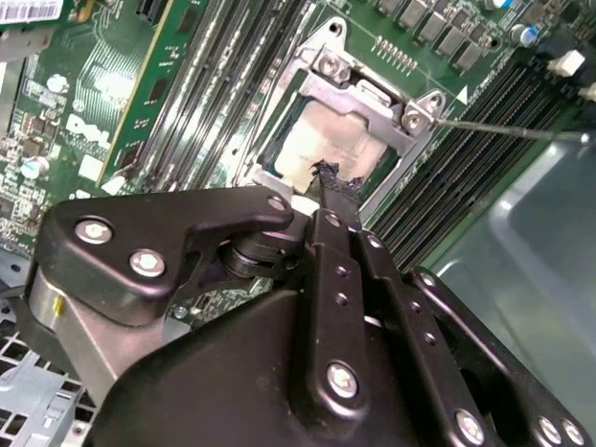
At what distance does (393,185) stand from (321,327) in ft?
0.443

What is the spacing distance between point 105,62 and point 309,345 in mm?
158

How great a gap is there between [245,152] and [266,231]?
0.084m

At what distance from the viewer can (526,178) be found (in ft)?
0.631

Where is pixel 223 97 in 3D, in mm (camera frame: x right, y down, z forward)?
(-33, -56, 169)

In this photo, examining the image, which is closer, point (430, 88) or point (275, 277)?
point (275, 277)

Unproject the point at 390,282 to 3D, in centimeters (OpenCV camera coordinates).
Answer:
(2.5, 1.6, 10.2)

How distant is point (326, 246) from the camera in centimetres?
10.2

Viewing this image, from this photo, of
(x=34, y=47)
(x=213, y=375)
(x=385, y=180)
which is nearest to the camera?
(x=213, y=375)

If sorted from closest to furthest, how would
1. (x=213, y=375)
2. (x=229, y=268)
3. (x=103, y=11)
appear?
(x=213, y=375) → (x=229, y=268) → (x=103, y=11)

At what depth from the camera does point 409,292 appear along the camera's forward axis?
0.333 feet

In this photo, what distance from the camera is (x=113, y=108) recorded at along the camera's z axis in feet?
0.570

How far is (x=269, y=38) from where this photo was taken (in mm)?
158

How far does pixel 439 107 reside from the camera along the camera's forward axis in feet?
0.573

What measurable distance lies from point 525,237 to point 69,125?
0.727ft

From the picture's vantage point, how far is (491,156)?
0.187 metres

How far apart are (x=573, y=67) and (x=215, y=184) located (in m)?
0.164

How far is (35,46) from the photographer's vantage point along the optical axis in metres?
0.133

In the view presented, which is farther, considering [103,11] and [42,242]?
[103,11]

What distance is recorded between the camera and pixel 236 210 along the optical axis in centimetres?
10.1

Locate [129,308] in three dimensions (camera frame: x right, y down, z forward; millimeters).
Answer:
(-30, 15, 67)

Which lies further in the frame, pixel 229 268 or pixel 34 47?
pixel 34 47

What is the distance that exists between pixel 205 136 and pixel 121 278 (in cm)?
12.5
